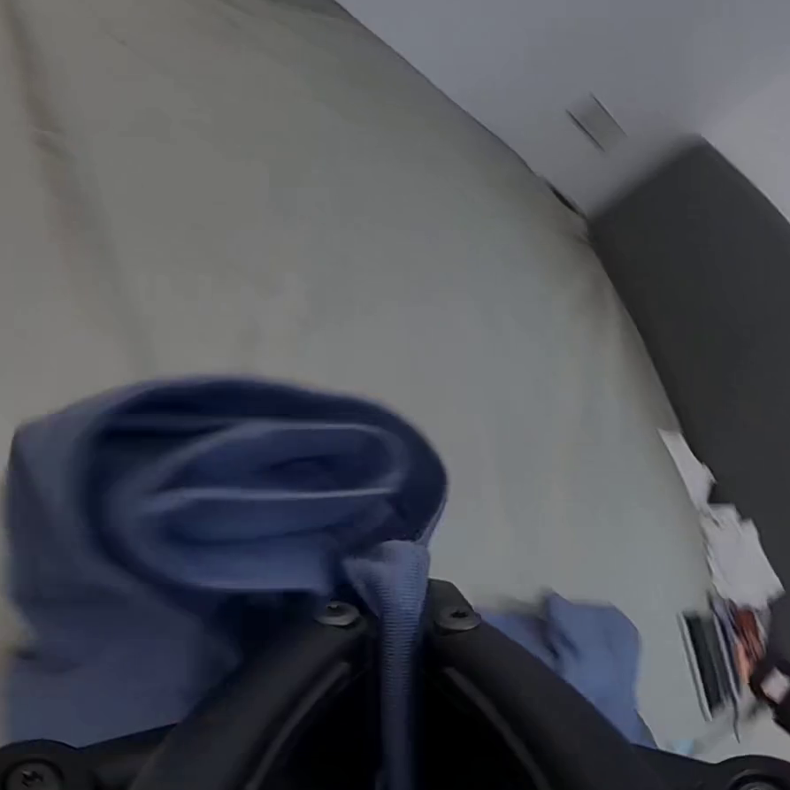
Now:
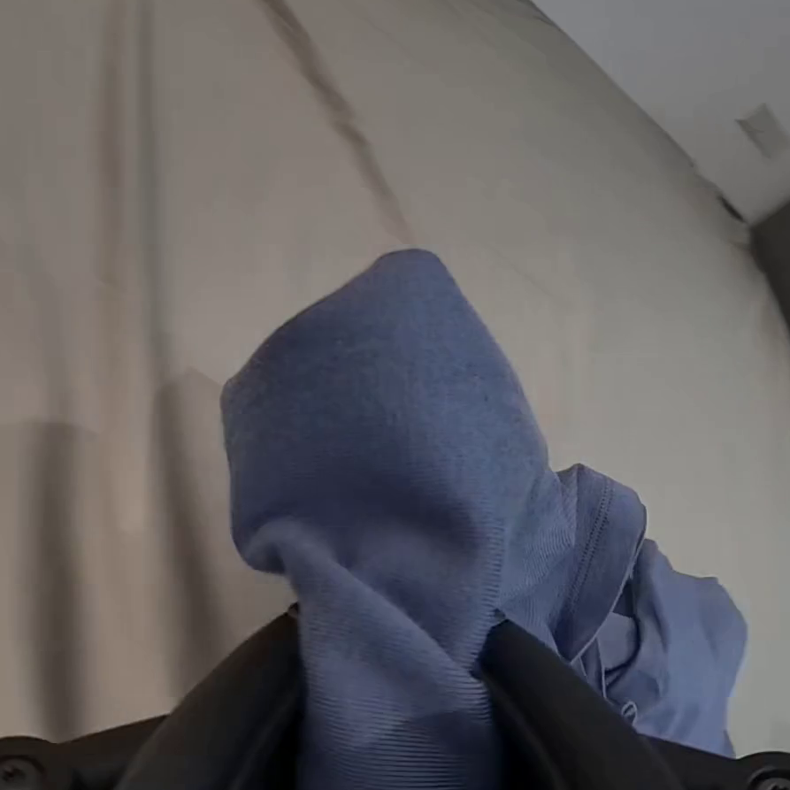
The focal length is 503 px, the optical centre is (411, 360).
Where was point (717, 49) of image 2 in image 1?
[538, 43]
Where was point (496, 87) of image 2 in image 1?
[244, 80]
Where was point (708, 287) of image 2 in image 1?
[500, 266]
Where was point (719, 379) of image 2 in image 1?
[495, 353]
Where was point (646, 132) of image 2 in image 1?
[457, 127]
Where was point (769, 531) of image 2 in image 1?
[566, 510]
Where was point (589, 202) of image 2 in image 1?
[331, 180]
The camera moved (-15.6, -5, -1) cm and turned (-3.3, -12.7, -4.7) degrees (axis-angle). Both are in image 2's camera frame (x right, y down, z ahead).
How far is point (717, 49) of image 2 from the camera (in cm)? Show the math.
Same point in image 1: (538, 43)
Lens distortion: too large to triangulate
Depth by eye ≈ 100.7 cm
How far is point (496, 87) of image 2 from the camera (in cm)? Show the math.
Same point in image 1: (244, 80)
Lens distortion: too large to triangulate
Depth by eye ≈ 54.4 cm
